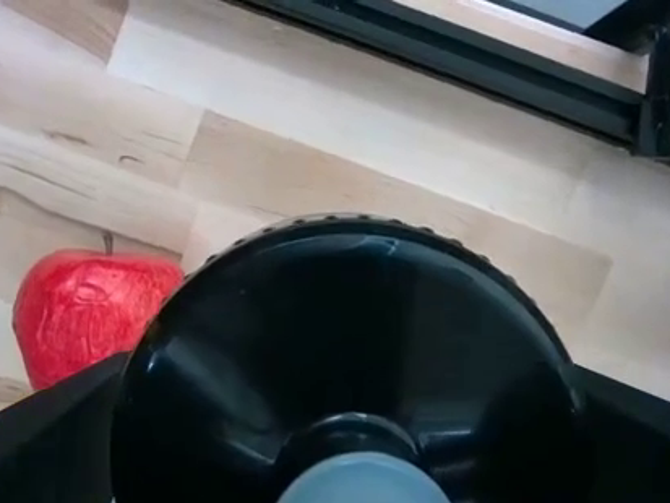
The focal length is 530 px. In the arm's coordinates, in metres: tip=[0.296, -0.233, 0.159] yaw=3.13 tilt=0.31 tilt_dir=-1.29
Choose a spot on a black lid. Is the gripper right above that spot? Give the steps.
Black lid: at (349, 351)
Going straight down, the gripper lands at: (337, 378)
Error right in the image ~ 0.001 m
Error up in the image ~ 0.011 m
Image right, in the arm's axes = (cos(yaw), sin(yaw)) = (cos(3.13), sin(3.13)) = (-1.000, 0.012)
Image up, in the arm's axes = (-sin(yaw), cos(yaw)) = (-0.012, -1.000)
Move = error right * image right + error up * image up = 0.001 * (-1.000, 0.012) + 0.011 * (-0.012, -1.000) = (-0.001, -0.011) m
Target = tip + move = (0.296, -0.233) + (-0.001, -0.011) = (0.295, -0.244) m
Length of the move = sqrt((-0.001)**2 + (-0.011)**2) = 0.011 m
Lined up (within 0.02 m)? 0.011 < 0.02, so yes
